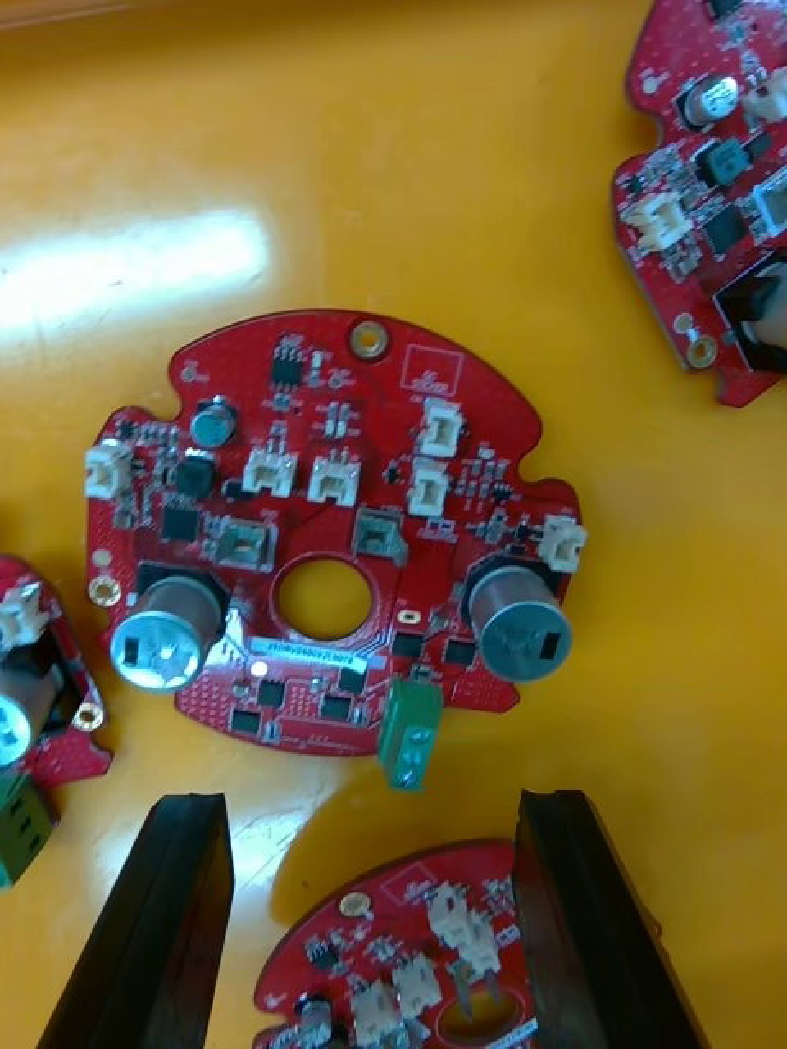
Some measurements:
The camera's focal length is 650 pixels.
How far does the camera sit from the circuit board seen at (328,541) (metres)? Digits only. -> 0.120
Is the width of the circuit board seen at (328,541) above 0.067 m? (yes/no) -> yes
